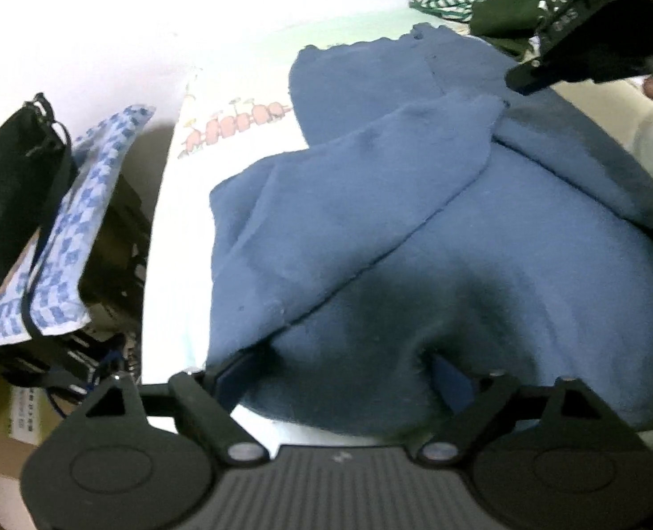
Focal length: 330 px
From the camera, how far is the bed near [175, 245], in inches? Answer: 9.6 in
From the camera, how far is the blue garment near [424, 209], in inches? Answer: 7.8 in
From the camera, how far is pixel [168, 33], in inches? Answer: 18.5 in
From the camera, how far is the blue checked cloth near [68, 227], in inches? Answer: 12.6 in
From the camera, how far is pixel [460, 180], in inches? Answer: 8.3 in
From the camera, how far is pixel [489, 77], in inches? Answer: 11.8 in
